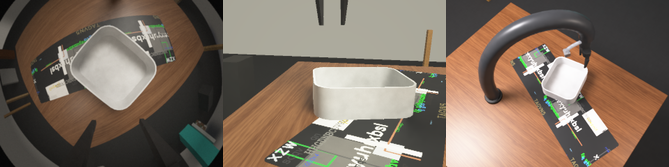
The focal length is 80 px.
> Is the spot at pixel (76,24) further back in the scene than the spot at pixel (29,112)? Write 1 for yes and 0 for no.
0
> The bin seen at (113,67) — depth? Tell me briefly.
I'd say 26.3 centimetres.
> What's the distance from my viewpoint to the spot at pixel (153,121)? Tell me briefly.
I'd say 109.8 centimetres.
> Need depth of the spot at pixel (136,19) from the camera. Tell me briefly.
That's 23.5 centimetres.
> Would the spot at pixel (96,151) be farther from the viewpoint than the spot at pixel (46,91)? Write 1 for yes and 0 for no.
1
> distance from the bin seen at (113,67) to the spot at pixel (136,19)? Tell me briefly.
The distance is about 23.0 centimetres.
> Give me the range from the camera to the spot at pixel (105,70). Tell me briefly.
26.4 centimetres or so.
